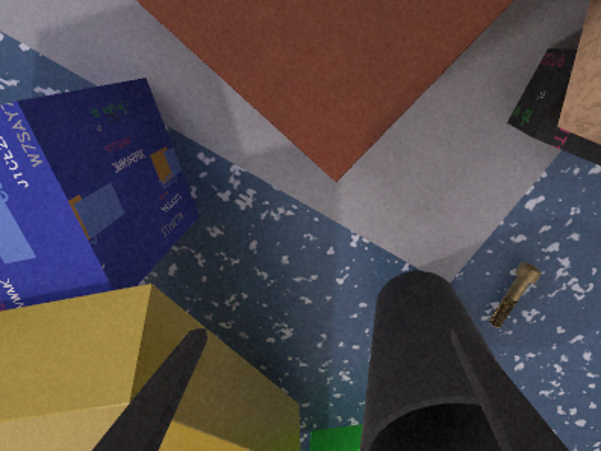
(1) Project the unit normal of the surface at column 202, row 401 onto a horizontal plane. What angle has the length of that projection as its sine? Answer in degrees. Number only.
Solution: 90
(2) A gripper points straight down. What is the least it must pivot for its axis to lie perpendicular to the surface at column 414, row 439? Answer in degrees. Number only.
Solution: 84
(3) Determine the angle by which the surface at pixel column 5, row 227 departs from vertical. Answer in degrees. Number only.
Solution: 90
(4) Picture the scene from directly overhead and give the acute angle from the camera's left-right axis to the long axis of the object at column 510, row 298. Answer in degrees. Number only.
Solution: 72
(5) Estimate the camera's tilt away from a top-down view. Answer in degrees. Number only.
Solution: 24
